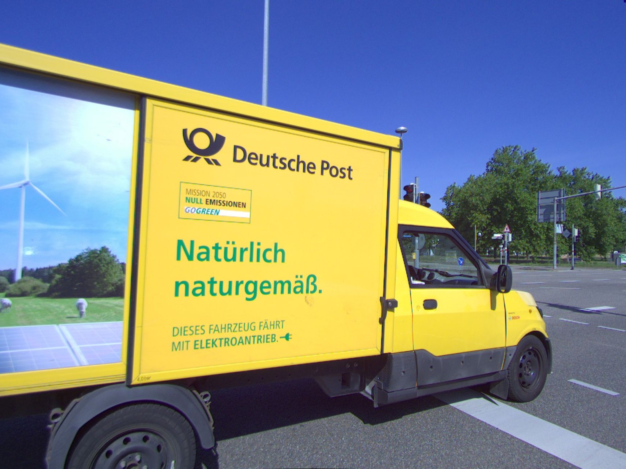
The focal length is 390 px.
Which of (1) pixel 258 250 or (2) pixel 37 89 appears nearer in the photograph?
(2) pixel 37 89

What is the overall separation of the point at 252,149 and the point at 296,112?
12.9 inches

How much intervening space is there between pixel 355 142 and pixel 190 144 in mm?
1093

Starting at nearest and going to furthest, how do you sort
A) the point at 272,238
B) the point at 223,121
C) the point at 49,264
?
the point at 49,264 → the point at 223,121 → the point at 272,238

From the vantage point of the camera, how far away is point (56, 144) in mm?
1770

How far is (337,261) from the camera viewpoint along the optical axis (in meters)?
2.52

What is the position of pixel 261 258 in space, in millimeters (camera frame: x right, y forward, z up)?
(-304, 2269, -136)

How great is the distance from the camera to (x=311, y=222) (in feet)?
7.98

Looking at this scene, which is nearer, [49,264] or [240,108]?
[49,264]

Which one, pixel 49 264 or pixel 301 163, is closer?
pixel 49 264

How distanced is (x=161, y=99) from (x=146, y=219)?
599mm

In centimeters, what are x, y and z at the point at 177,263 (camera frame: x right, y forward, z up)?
(-72, 204, -15)

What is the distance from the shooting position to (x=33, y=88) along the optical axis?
1775 millimetres

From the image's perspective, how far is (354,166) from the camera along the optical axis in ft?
8.45

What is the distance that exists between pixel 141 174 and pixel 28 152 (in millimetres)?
480

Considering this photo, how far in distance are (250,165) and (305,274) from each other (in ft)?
2.36

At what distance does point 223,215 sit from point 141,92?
717 mm

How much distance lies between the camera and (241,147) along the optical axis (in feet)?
7.24

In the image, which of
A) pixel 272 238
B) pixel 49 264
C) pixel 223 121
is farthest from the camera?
pixel 272 238

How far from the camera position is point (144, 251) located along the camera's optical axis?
6.45ft

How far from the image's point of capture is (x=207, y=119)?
210 centimetres

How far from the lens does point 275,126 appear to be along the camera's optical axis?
230cm

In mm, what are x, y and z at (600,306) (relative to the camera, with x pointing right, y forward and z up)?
(7110, 9521, -1712)
